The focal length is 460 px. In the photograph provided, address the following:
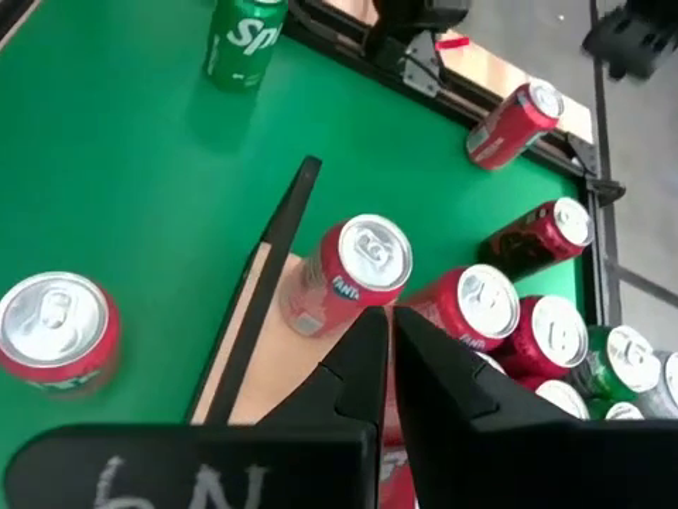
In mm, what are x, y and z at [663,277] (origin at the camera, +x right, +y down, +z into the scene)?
(1491, 106, 2054)

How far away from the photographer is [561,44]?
2.47m

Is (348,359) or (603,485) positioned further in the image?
(348,359)

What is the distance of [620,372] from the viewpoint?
0.35m

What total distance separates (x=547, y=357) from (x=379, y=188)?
0.28 metres

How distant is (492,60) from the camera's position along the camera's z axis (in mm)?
716

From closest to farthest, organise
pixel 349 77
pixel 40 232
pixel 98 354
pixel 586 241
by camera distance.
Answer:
pixel 98 354 < pixel 40 232 < pixel 586 241 < pixel 349 77

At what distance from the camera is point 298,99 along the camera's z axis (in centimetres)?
53.9

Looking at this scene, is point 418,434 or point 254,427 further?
point 418,434

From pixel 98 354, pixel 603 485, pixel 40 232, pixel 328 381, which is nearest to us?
pixel 603 485

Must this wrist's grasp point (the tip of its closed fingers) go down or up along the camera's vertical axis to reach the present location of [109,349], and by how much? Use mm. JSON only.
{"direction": "down", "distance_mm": 40}

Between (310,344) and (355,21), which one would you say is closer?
(310,344)

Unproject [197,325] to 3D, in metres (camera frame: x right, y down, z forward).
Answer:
(-0.122, 0.061, 0.401)

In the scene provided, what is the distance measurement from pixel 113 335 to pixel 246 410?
12.1cm

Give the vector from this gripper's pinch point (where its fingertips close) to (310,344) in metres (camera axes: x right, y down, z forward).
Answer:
(-0.038, 0.058, 0.283)

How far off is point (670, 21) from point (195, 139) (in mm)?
419

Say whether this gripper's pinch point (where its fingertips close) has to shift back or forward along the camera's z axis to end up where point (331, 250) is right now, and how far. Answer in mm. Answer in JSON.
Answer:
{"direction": "forward", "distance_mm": 188}

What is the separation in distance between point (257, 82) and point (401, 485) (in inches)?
16.65

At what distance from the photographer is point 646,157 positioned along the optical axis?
2384 millimetres

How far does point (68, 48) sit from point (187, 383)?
0.34 metres

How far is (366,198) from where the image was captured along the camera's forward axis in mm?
524

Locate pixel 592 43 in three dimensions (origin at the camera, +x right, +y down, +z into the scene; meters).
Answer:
(0.187, -0.156, 0.330)

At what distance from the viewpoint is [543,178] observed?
2.178 feet

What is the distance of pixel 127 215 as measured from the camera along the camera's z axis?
16.26 inches

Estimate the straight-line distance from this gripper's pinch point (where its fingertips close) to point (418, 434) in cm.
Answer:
3.0

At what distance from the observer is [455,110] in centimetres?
62.1

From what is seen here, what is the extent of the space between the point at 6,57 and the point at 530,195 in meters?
0.62
